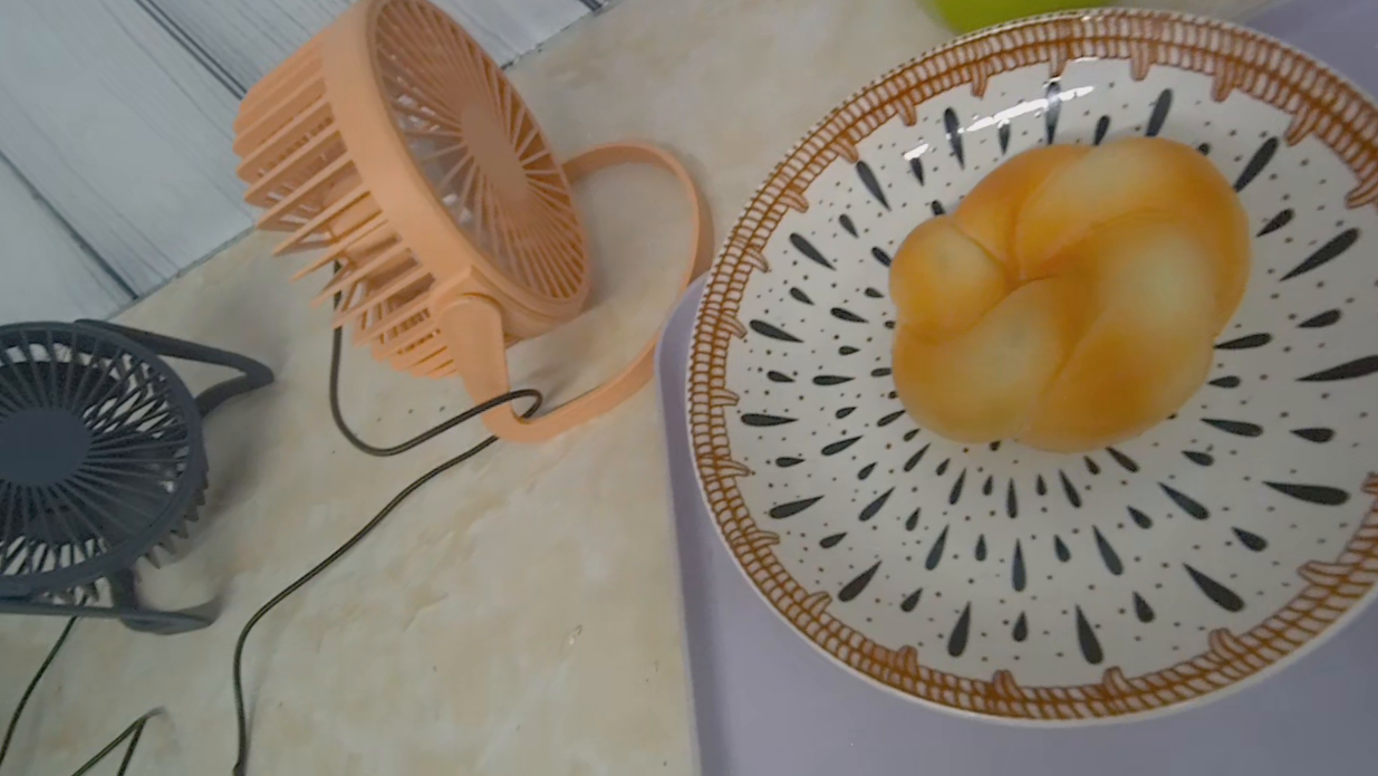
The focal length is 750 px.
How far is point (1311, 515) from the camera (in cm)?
17.5
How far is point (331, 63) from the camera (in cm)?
23.3
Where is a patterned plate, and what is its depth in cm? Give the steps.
Pixel: (1020, 584)
Edges: (1049, 17), (1119, 716)
Apparent size = sqrt((1119 - 1049)^2 + (716 - 17)^2) = 702 px
Real size ≈ 19.1 cm
Distance = focal length * real size / apparent size = 750 * 19.1 / 702 = 20.4 cm
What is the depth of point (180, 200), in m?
0.525
